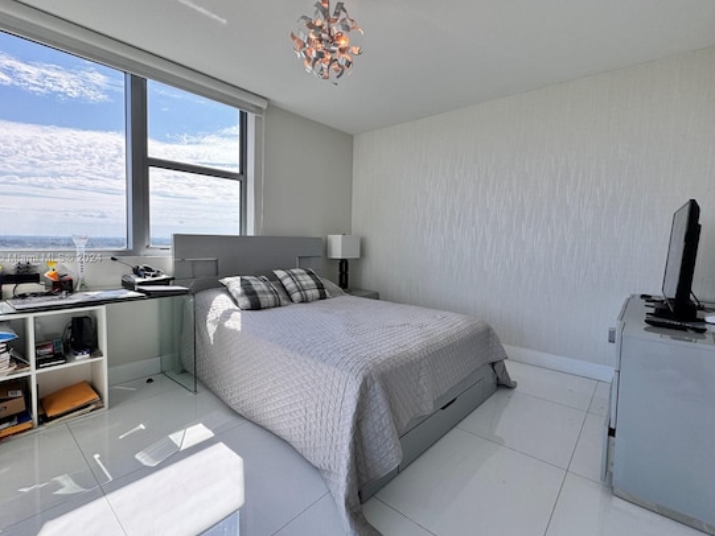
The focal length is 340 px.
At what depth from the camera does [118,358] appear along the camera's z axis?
8.32ft

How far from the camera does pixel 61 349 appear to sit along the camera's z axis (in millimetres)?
2147

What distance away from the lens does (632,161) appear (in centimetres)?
253

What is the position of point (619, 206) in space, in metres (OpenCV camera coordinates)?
(2.03, -0.48, 2.60)

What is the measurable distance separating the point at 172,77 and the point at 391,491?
315 cm

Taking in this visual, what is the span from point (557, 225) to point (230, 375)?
283 cm

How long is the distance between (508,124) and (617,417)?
2520 mm

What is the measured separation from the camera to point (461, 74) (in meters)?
2.66

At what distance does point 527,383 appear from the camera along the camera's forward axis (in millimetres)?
2728

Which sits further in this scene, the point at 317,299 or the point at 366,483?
the point at 317,299

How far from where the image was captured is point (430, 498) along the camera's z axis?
1.56 m

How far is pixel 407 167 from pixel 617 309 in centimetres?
236

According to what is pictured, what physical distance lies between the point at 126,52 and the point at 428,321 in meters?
2.81

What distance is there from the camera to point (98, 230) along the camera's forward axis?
2.48 meters

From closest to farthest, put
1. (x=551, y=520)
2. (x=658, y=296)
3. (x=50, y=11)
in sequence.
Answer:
(x=551, y=520)
(x=50, y=11)
(x=658, y=296)

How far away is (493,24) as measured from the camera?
2016 mm

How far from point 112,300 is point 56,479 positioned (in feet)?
2.99

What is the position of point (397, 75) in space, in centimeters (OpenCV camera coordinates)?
(32, -157, 268)

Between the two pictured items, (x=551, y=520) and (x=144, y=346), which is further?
(x=144, y=346)

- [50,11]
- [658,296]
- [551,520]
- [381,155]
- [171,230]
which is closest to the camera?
[551,520]

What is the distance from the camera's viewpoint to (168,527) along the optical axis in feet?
4.44

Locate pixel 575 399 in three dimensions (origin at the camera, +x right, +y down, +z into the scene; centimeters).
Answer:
(158, 95, 247)

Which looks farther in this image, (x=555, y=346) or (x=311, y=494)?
(x=555, y=346)
